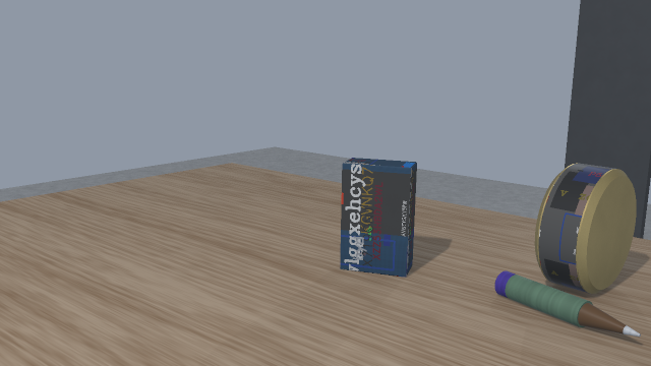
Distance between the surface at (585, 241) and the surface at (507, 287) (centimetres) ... 6 centimeters
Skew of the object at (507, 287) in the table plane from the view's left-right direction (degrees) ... 55 deg
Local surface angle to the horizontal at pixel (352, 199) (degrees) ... 90 deg
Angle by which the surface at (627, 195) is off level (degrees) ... 90 deg
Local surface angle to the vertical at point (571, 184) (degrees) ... 52 deg
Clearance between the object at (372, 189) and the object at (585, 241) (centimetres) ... 8 centimeters
